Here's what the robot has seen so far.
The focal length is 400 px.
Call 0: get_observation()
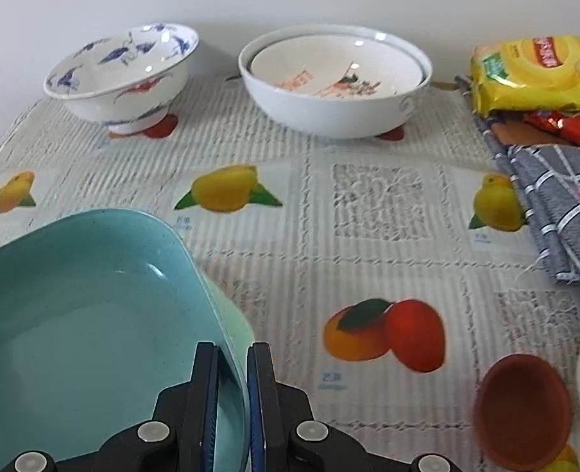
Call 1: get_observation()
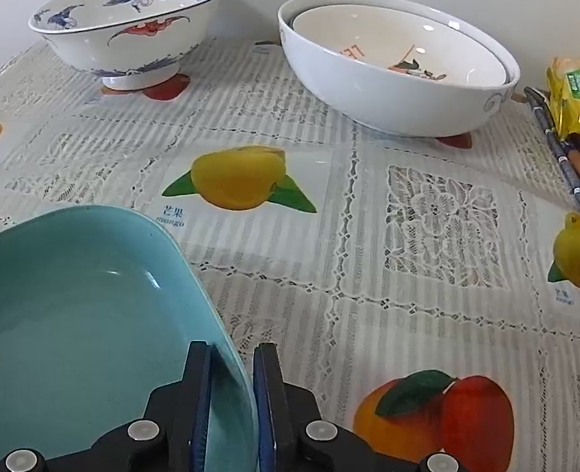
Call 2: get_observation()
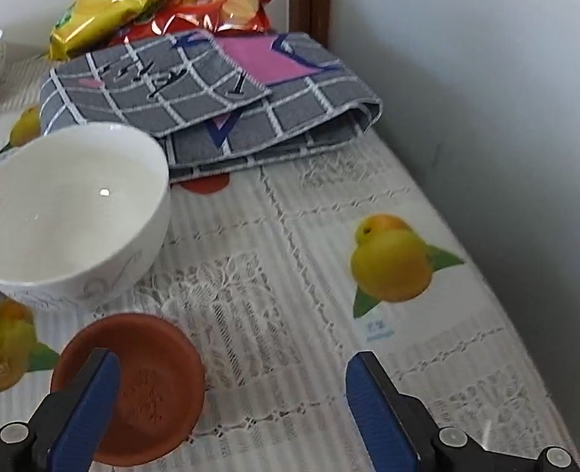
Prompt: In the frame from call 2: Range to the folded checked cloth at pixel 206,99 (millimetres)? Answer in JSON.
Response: {"estimate_mm": 294}

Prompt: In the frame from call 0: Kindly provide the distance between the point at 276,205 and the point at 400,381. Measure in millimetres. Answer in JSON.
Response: {"estimate_mm": 167}

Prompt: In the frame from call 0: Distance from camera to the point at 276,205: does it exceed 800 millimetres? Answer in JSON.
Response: {"estimate": false}

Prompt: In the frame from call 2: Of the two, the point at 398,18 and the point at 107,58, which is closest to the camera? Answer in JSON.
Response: {"estimate": "point at 107,58"}

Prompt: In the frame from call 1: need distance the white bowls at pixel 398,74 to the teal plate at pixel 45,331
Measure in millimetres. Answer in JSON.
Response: {"estimate_mm": 222}

